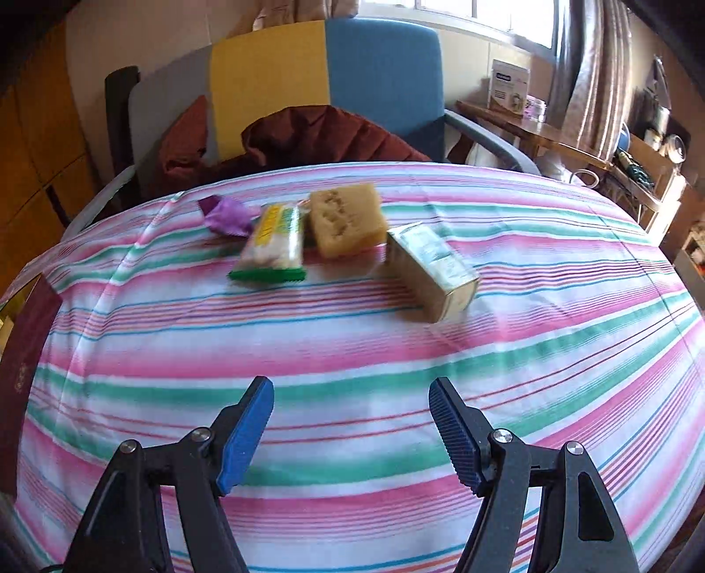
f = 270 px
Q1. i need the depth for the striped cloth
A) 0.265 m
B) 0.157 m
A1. B

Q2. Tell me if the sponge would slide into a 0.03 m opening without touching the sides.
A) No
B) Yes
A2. A

